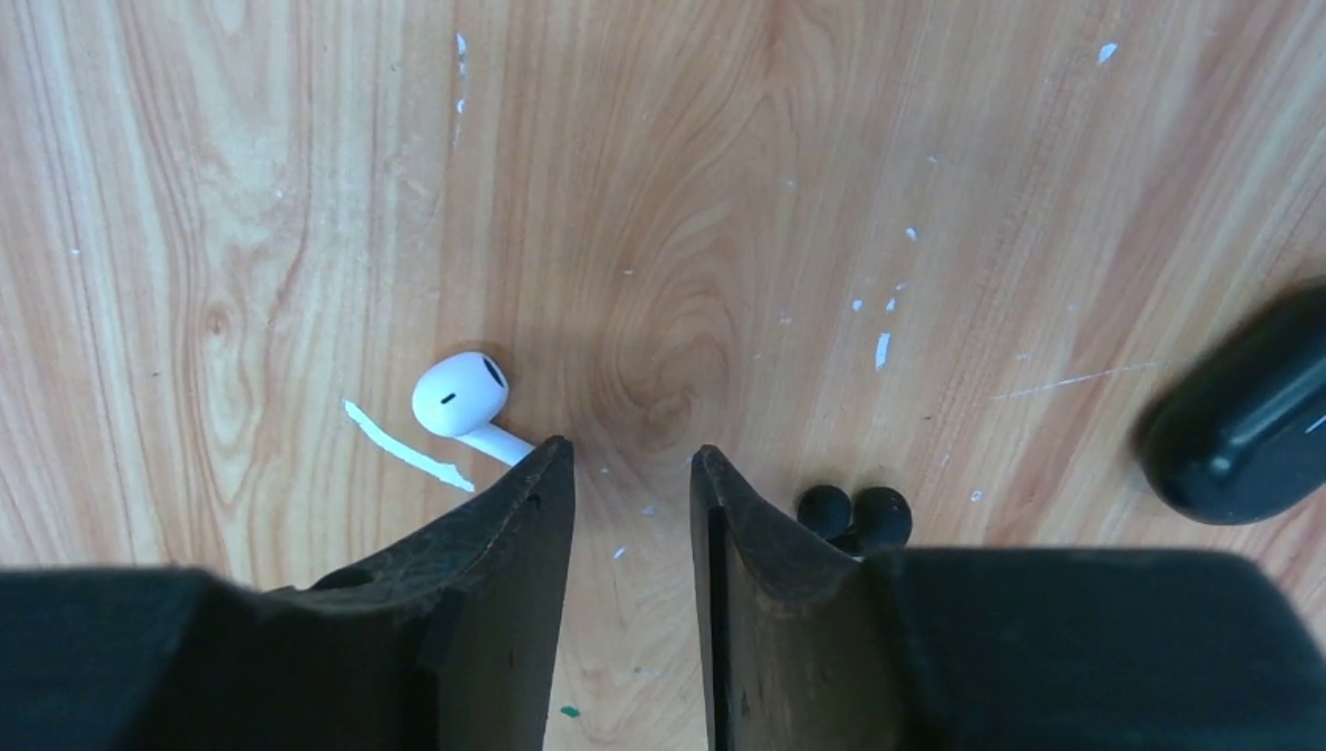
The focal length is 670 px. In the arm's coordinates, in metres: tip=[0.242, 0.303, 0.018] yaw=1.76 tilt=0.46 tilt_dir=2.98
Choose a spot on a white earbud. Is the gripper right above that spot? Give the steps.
White earbud: pixel (462, 384)
Spot straight below the gripper: (627, 444)
Offset right in the image ~ -0.033 m
Offset up in the image ~ 0.021 m
Image right, in the arm's axes = (cos(yaw), sin(yaw)) = (cos(1.76), sin(1.76)) = (-0.188, 0.982)
Image up, in the arm's axes = (-sin(yaw), cos(yaw)) = (-0.982, -0.188)
Move = offset right * image right + offset up * image up = -0.033 * (-0.188, 0.982) + 0.021 * (-0.982, -0.188) = (-0.014, -0.036) m
Target = tip + move = (0.242, 0.303) + (-0.014, -0.036) = (0.228, 0.267) m
Distance to move = sqrt((-0.014)**2 + (-0.036)**2) = 0.039 m
Lined up (within 0.02 m)? 0.039 >= 0.02, so no
